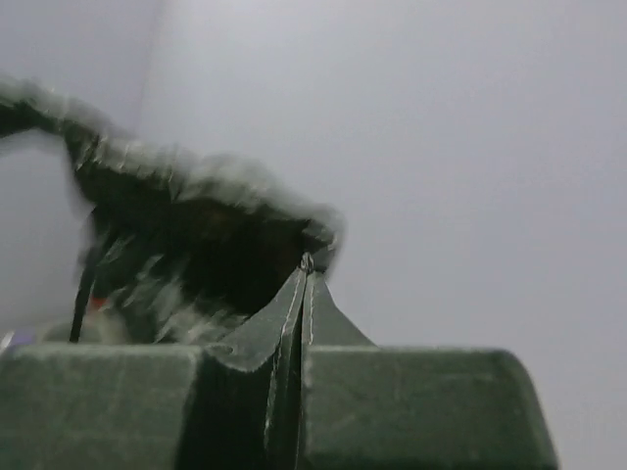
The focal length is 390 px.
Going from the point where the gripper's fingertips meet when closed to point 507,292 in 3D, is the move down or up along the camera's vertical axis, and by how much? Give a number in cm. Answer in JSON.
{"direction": "down", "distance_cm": 5.7}

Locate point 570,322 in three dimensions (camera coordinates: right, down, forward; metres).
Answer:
(0.296, 0.106, 0.451)

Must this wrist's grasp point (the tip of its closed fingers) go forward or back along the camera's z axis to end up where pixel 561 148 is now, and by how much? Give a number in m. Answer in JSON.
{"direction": "forward", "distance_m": 0.277}

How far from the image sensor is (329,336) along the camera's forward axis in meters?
0.084

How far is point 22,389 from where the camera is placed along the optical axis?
0.032m

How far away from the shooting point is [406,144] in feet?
1.771

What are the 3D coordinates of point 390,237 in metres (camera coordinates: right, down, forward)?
(0.103, 0.007, 0.572)

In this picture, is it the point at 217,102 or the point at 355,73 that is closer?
the point at 355,73

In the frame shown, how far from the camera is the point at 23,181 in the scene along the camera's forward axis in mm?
711

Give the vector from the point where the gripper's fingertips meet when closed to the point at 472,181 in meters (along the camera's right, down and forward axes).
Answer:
(0.201, -0.084, 0.344)

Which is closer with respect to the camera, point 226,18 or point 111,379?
point 111,379

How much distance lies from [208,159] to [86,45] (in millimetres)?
290

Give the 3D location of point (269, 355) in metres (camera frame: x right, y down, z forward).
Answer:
(-0.009, 0.023, 0.072)

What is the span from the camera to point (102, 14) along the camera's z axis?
0.690 meters

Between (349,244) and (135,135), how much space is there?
22.72 inches

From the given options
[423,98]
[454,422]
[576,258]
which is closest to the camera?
[454,422]

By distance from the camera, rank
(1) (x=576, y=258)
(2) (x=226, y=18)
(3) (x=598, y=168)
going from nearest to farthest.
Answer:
(3) (x=598, y=168)
(1) (x=576, y=258)
(2) (x=226, y=18)

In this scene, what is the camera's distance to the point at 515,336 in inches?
19.33

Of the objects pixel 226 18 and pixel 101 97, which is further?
pixel 101 97

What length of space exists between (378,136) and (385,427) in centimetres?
56.1

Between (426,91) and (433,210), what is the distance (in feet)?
0.521

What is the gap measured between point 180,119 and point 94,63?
178mm

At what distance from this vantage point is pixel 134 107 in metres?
0.821

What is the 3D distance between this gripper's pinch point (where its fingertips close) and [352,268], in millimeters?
469

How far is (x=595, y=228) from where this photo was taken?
16.48 inches

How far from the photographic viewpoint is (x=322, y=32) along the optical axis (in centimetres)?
59.3

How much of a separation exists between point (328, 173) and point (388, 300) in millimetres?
219
